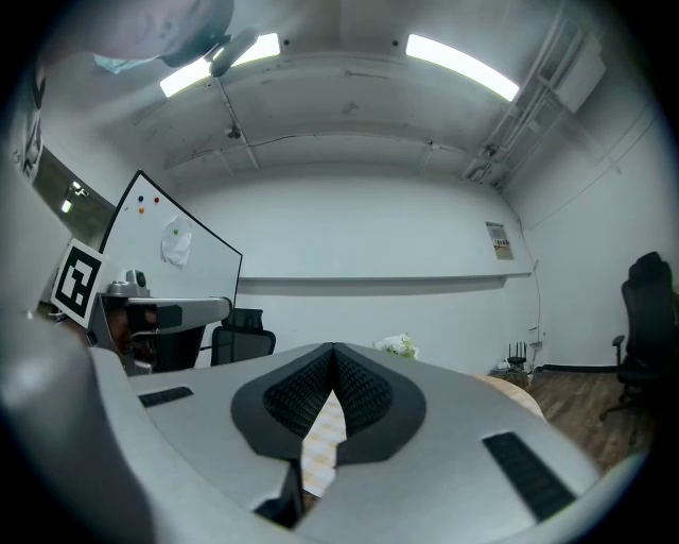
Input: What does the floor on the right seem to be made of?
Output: Wood or wood-look planks
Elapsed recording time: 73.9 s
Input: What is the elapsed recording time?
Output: 73.9 s
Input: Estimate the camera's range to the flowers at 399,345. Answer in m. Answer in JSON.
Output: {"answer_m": 0.48}
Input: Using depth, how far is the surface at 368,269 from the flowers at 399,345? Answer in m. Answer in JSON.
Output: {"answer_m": 1.05}
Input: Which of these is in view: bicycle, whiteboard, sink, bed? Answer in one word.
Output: Whiteboard
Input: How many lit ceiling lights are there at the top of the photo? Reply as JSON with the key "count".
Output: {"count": 2}
